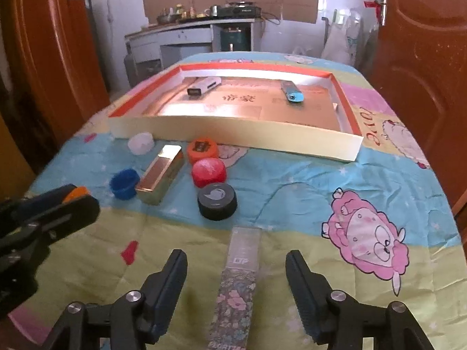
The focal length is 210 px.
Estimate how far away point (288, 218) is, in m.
0.156
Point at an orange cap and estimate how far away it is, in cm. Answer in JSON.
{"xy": [202, 148], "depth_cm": 19.8}
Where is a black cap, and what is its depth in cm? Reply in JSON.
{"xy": [217, 204], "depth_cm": 15.3}
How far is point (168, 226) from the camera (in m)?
0.156
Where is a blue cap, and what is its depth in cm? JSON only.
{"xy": [123, 182], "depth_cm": 18.3}
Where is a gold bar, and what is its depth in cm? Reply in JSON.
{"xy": [158, 177], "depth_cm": 16.9}
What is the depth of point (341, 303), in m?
0.069
